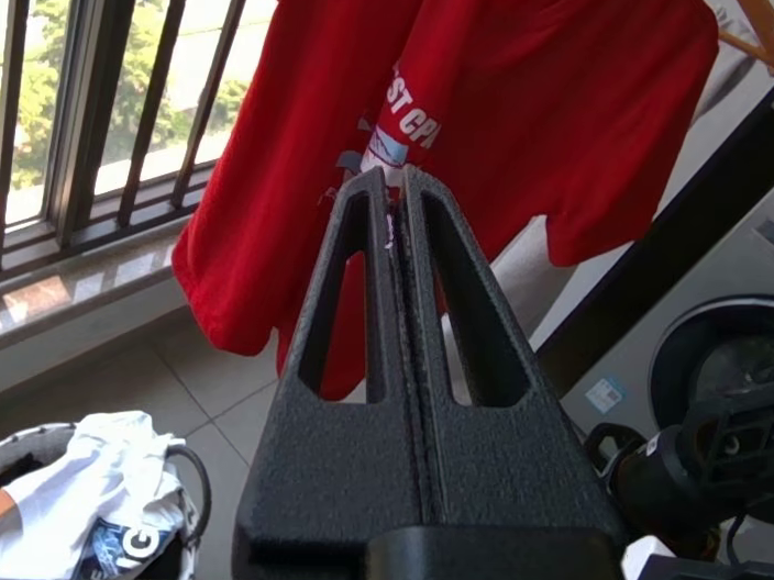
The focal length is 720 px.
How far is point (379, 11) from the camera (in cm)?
62.5
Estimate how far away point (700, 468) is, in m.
0.566
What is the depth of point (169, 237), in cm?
141.2
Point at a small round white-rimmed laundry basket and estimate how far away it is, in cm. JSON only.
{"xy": [32, 446], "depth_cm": 100.6}
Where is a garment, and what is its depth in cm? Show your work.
Pixel: (476, 67)
Edges: (251, 85), (703, 83)
Size in the image = sqrt((703 - 251)**2 + (85 - 83)**2) = 452 px
Physical size ~ 39.9 cm
Distance = focal length * physical size / size in the image = 720 * 39.9 / 452 = 63.6 cm
